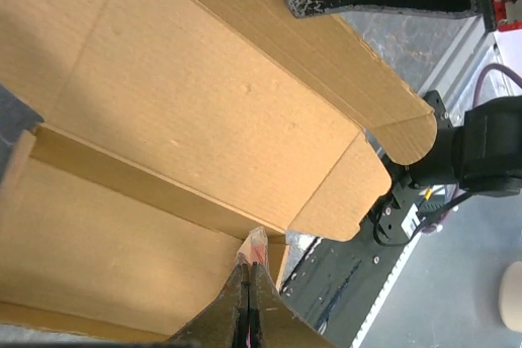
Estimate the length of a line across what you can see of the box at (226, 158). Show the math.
Physical size ~ 24.2 cm
Edge pixels: (11, 158), (419, 158)
Size in pixels = 419 - 11 = 408 px
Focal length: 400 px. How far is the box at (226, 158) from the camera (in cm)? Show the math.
Distance = focal length * physical size / size in pixels = 400 * 24.2 / 408 = 23.7 cm
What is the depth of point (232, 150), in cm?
24.2
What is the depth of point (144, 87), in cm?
20.4
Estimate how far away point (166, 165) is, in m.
0.232
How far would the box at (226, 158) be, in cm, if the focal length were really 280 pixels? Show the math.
Distance = focal length * physical size / size in pixels = 280 * 24.2 / 408 = 16.6 cm
